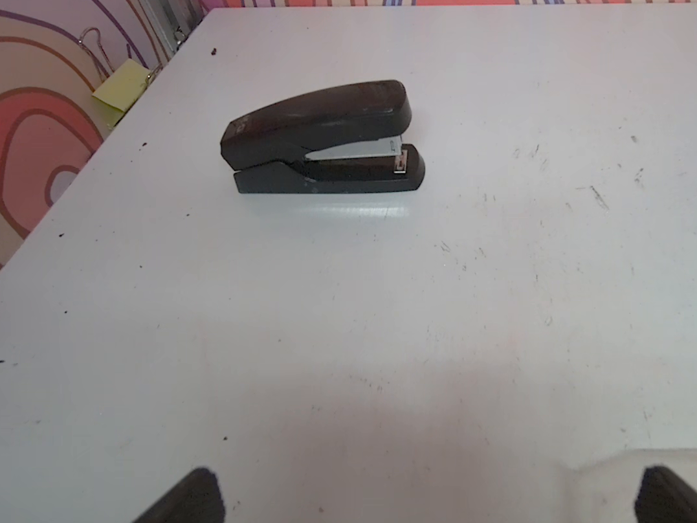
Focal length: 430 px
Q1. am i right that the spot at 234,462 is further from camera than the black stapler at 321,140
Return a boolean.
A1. false

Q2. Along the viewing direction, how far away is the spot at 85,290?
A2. It's about 23.8 cm away.

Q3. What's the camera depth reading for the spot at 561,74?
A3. Estimated at 27.7 cm.

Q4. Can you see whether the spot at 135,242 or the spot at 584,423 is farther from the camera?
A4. It's the spot at 135,242.

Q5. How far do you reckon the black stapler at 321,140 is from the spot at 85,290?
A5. About 13.3 cm, straight-line.

